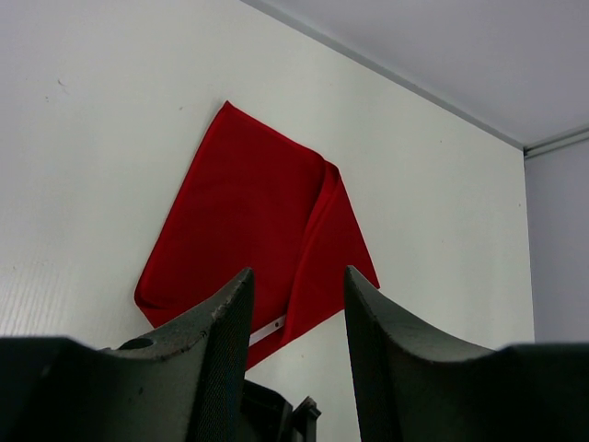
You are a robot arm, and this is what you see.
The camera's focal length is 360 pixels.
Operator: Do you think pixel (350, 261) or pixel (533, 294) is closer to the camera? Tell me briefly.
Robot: Pixel (350, 261) is closer.
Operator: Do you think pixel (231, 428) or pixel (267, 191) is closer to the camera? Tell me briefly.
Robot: Pixel (231, 428) is closer.
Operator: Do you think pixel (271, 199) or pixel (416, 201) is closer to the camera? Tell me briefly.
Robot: Pixel (271, 199) is closer.
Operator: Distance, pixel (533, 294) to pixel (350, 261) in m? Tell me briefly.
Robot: Just about 0.550 m.
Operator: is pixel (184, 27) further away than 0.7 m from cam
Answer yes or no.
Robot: No
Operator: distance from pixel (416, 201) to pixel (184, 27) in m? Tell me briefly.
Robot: Close to 0.455 m.
